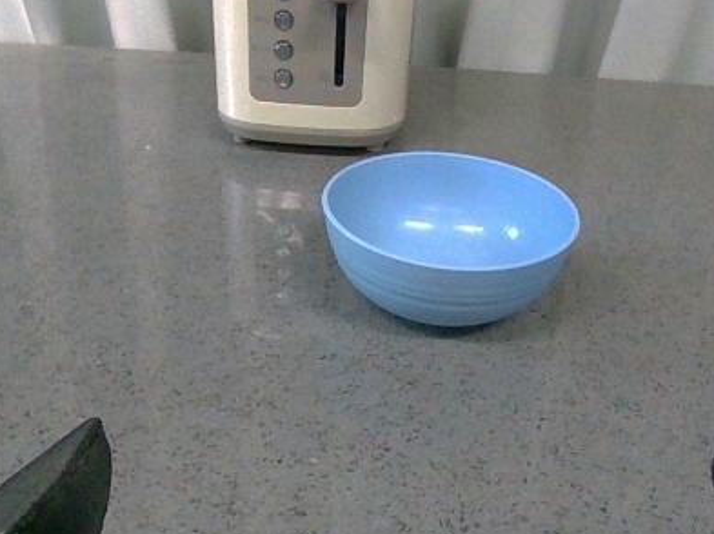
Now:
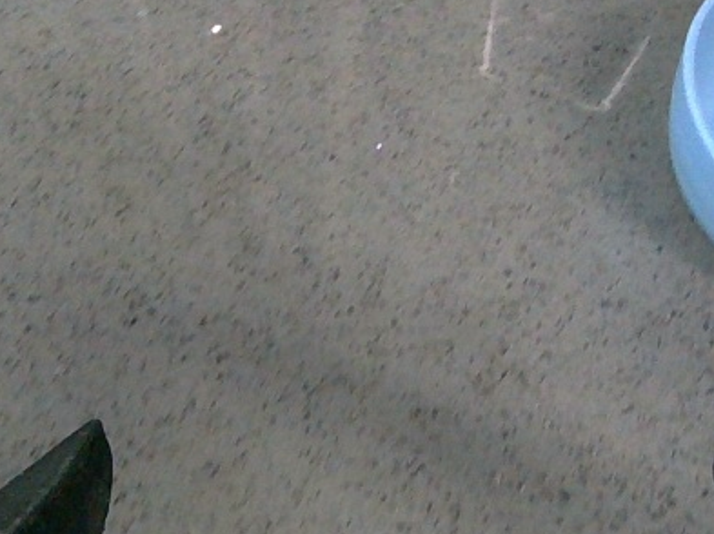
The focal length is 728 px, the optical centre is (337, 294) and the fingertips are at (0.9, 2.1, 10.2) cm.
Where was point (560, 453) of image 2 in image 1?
[305, 438]
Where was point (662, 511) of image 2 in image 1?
[381, 455]
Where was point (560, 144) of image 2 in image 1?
[279, 287]
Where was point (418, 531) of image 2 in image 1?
[206, 500]
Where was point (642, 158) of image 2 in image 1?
[333, 286]
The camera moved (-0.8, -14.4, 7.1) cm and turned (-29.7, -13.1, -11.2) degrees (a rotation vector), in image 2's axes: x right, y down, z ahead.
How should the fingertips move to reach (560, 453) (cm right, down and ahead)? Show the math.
In image 1: (305, 438)
Lens distortion: small
Corrected for the turn = (305, 438) rotated by (29.7, 13.1, 11.2) degrees = (488, 58)
Parallax in y = 58 − 453 = -395 px
Pixels from centre = 58 − 294 = -236 px
Depth = (focal length × move down − pixels from centre × move ahead) / parallax = (728 × (-14.4) − (-236) × 7.1) / (-395) = (-10483.2 − (-1675.6)) / (-395) = -8807.6 / (-395) = 22.3 cm
Right of the camera = (x − centre x) × depth / focal length = (560 − 337) × 22.3 / 728 = 6.8 cm
Down from the camera = (y − centre y) × depth / focal length = (453 − 294) × 22.3 / 728 = 4.9 cm
From the fingertips = (right, down, depth) − fingertips = (6.8, 4.9, 22.3) − (0.9, 2.1, 10.2) = (5.9, 2.8, 12.1) cm
Between the fingers? no
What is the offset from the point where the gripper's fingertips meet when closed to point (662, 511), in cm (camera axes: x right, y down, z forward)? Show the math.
In image 1: (381, 455)
Lens distortion: small
Corrected for the turn = (381, 455) rotated by (29.7, 13.1, 11.2) degrees = (563, 92)
Parallax in y = 92 − 511 = -419 px
Pixels from centre = 92 − 294 = -202 px
Depth = (focal length × move down − pixels from centre × move ahead) / parallax = (728 × (-14.4) − (-202) × 7.1) / (-419) = (-10483.2 − (-1434.2)) / (-419) = -9049 / (-419) = 21.6 cm
Right of the camera = (x − centre x) × depth / focal length = (662 − 337) × 21.6 / 728 = 9.6 cm
Down from the camera = (y − centre y) × depth / focal length = (511 − 294) × 21.6 / 728 = 6.4 cm
From the fingertips = (right, down, depth) − fingertips = (9.6, 6.4, 21.6) − (0.9, 2.1, 10.2) = (8.7, 4.3, 11.4) cm
Between the fingers? no
